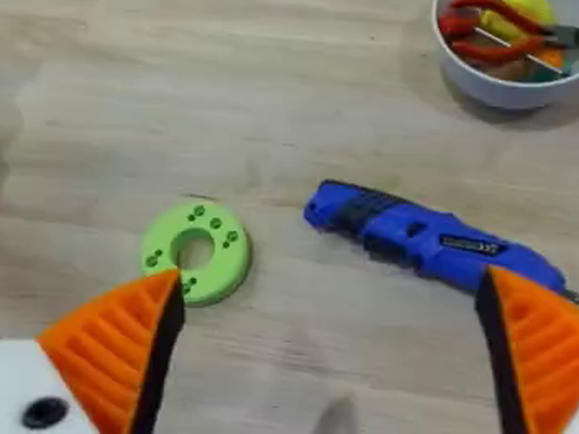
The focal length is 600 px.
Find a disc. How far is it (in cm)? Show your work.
Location: (196, 253)
Edge pixels: (155, 219), (243, 282)
Span in the image = √((243 - 155)² + (282 - 219)²) = 108 px
True span ≈ 9.4 cm
Distance from the camera = focal length · true span / span in the image = 600 · 9.4 / 108 = 52.2 cm
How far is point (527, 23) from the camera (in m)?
0.500
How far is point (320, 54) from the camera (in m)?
0.583
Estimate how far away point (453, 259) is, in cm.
44.7
